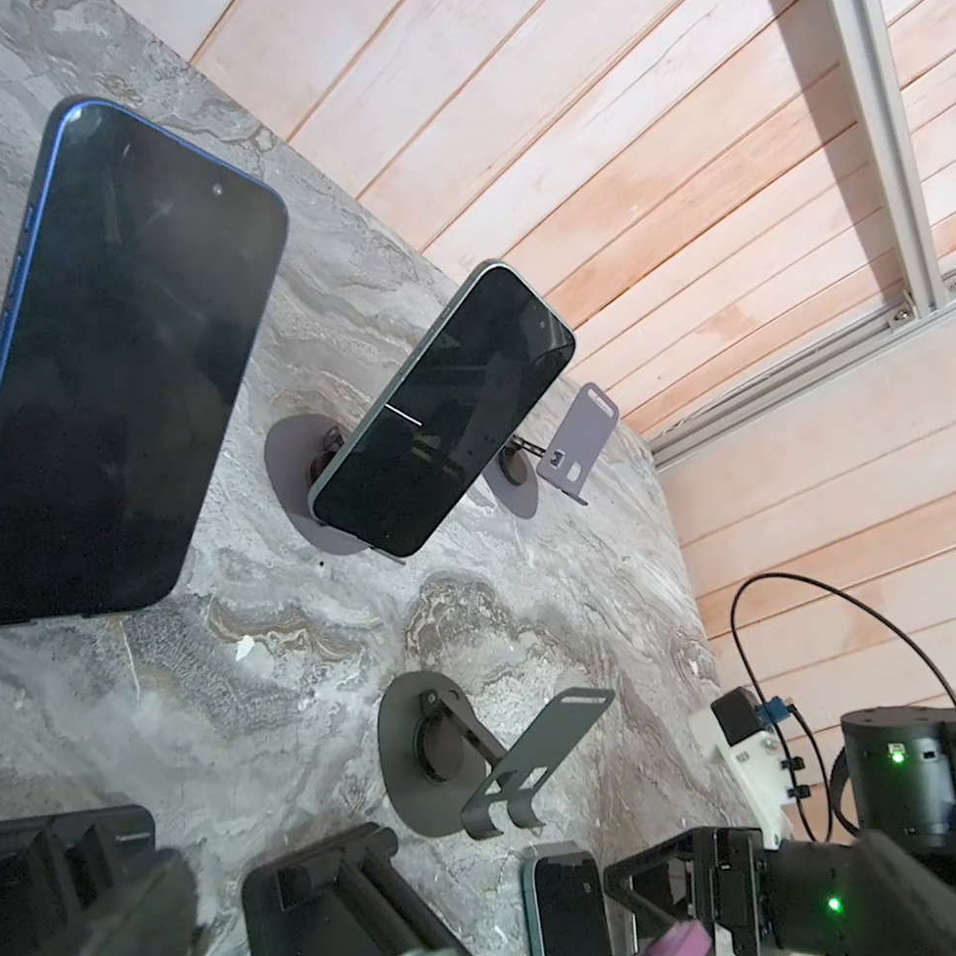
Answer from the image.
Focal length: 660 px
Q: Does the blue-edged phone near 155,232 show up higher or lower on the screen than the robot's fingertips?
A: higher
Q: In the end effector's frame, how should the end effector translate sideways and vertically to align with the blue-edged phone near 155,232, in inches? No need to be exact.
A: left: 4 inches, up: 3 inches
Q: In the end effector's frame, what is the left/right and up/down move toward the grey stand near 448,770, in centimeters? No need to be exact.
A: left: 4 centimeters, down: 19 centimeters
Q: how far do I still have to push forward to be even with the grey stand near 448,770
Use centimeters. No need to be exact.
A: 19 centimeters
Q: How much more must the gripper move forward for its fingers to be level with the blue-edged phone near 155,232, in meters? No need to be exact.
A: 0.13 meters
